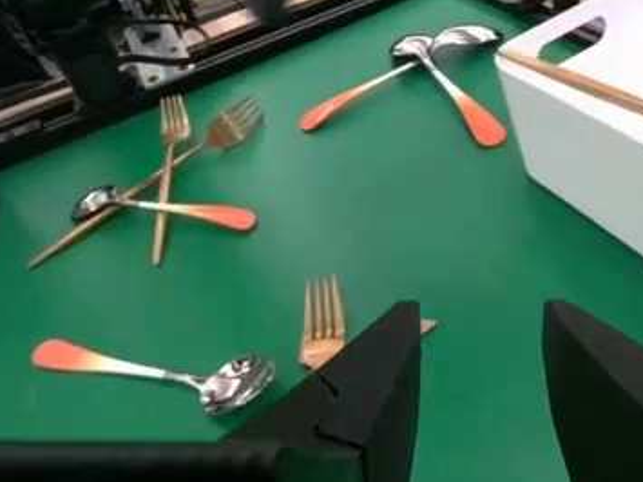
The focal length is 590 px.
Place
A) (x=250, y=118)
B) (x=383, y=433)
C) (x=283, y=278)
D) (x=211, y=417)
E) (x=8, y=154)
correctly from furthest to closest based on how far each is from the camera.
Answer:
(x=8, y=154) > (x=250, y=118) > (x=283, y=278) > (x=211, y=417) > (x=383, y=433)

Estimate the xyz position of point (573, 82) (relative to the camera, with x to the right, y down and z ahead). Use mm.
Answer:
(141, -89, 310)

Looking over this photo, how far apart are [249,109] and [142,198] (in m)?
0.119

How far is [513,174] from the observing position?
0.375m

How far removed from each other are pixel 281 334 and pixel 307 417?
0.276 meters

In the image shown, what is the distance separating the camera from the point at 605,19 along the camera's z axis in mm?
352

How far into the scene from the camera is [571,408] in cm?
8.4

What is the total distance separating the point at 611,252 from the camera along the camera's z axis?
0.304m

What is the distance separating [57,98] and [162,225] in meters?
0.283

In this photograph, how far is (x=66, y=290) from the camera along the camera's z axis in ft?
1.407

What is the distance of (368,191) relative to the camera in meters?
0.410

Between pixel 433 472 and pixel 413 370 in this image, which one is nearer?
pixel 413 370

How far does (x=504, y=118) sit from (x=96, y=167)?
0.349m

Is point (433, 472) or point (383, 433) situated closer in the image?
point (383, 433)

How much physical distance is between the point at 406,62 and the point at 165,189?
230 mm

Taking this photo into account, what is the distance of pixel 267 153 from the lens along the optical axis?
0.484 meters

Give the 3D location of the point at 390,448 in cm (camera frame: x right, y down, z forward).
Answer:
(0.9, 2.6, 7.4)

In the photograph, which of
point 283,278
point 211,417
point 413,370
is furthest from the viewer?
point 283,278

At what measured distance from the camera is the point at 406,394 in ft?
0.277

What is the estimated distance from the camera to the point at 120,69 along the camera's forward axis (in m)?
0.598

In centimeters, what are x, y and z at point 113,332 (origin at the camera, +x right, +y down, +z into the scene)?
(-12.2, 5.5, 38.3)

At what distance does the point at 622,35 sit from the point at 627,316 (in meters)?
0.197

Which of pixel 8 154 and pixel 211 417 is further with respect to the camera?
pixel 8 154
